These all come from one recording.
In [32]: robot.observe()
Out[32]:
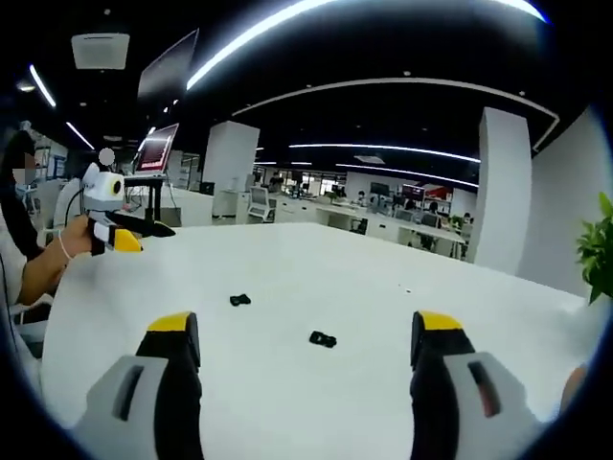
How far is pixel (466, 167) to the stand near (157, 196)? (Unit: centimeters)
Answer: Looks like 558.6 centimeters.
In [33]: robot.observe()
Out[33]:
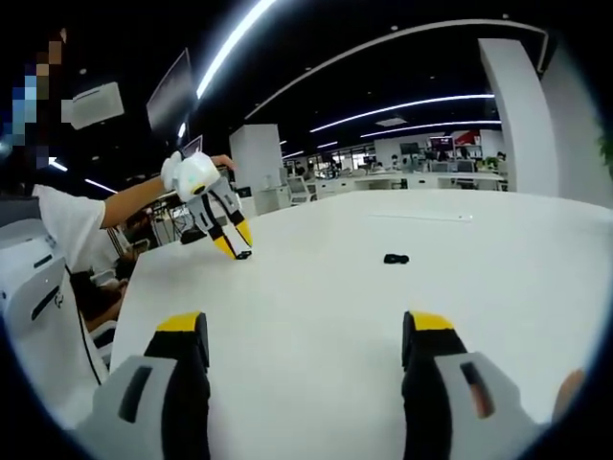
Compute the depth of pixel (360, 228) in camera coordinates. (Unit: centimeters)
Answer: About 42.7 centimeters from the camera.
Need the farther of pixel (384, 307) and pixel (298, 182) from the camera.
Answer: Pixel (298, 182), by depth.
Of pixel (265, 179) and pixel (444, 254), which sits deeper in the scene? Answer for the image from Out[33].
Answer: That's pixel (265, 179).
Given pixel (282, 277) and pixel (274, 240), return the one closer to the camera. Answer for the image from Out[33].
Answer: I'd say pixel (282, 277).
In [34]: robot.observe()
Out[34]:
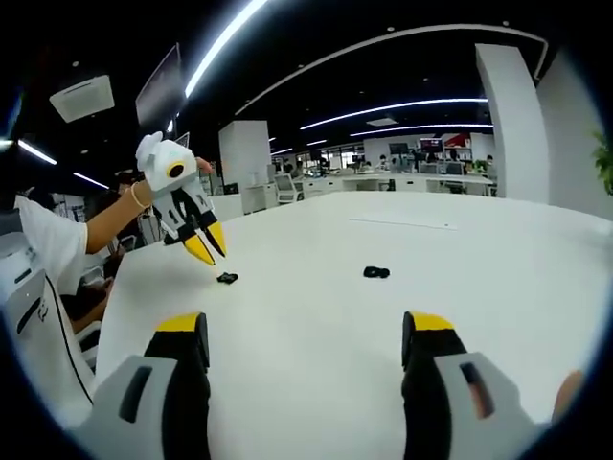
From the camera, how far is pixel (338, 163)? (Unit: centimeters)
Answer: That's 516.4 centimeters.
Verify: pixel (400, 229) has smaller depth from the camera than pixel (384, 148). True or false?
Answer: True
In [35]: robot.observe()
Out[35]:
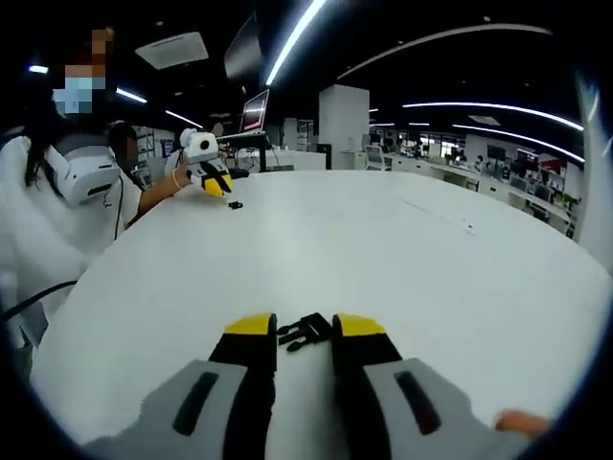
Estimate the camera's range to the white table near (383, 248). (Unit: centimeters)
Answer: 22.6 centimeters.
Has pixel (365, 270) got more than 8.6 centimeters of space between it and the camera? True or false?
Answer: True
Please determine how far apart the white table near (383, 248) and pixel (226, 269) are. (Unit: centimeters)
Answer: Approximately 17.4 centimeters.
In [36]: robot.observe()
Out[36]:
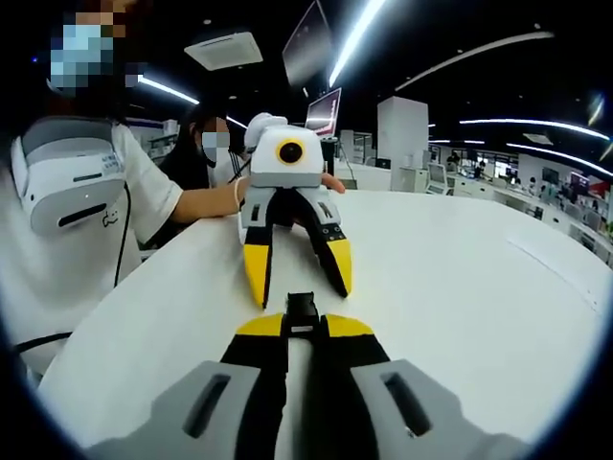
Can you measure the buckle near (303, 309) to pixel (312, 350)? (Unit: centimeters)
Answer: Looks like 3.2 centimeters.
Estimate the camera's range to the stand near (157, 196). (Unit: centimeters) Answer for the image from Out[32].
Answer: Approximately 86.7 centimeters.
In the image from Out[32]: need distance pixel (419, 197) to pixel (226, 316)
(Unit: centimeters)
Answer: Just about 510.1 centimeters.
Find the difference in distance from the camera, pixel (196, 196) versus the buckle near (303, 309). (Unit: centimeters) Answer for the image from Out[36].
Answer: Approximately 23.5 centimeters.
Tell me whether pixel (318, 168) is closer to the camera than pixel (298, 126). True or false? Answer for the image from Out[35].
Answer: True
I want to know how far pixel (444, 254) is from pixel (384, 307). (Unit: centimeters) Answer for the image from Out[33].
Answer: The distance is about 14.4 centimeters.
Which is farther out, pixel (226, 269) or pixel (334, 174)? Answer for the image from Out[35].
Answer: Looks like pixel (334, 174).
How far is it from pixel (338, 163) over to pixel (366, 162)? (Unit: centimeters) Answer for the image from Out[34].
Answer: 74.6 centimeters
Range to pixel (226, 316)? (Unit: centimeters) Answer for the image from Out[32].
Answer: 24.3 centimeters from the camera.
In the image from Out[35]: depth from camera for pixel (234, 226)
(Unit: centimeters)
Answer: That's 28.6 centimeters.
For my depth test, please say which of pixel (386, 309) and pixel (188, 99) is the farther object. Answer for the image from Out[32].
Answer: Farther: pixel (188, 99)
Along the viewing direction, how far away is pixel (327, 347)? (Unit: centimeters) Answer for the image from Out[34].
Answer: Looks like 14.7 centimeters.
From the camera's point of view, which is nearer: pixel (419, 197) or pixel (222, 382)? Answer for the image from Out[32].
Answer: Pixel (222, 382) is nearer the lens.
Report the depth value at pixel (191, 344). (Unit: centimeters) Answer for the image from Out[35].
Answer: That's 10.4 centimeters.
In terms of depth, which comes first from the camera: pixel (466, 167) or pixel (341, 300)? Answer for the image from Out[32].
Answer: Pixel (341, 300), by the look of it.
